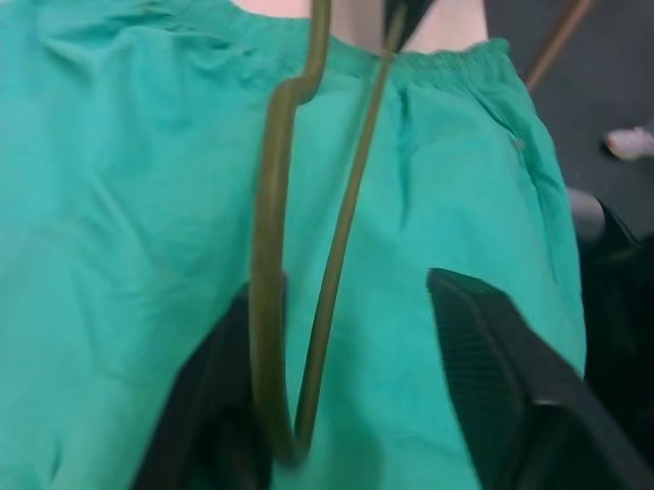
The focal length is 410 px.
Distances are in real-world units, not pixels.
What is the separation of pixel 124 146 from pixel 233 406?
0.516 feet

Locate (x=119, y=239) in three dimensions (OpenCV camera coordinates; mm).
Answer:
(-84, -3, 161)

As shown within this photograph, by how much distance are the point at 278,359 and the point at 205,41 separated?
0.650ft

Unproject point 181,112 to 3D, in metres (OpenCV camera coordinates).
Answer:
(-0.071, -0.065, 0.194)

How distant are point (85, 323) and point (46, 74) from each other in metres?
0.13

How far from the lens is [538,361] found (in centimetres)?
6.5

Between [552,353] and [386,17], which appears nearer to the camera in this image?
[552,353]

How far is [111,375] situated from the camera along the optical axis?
0.14 m

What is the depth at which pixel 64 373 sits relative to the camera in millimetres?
138

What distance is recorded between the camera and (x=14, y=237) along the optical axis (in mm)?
156

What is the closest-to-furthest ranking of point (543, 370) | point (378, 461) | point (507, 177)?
point (543, 370) → point (378, 461) → point (507, 177)

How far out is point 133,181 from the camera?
17.4 cm

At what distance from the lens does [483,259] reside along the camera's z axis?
0.17 metres

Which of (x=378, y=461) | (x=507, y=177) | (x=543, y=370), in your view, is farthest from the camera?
(x=507, y=177)

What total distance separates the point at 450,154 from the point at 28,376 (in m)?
0.19

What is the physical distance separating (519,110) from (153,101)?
7.72 inches

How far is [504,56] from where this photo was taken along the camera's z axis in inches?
9.37

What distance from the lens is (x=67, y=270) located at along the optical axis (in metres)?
0.15

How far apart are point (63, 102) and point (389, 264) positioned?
168 mm

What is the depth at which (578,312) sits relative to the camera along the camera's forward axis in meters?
0.19

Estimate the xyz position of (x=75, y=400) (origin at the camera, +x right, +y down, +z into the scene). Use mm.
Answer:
(-85, 52, 134)

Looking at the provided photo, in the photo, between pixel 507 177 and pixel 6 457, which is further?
pixel 507 177
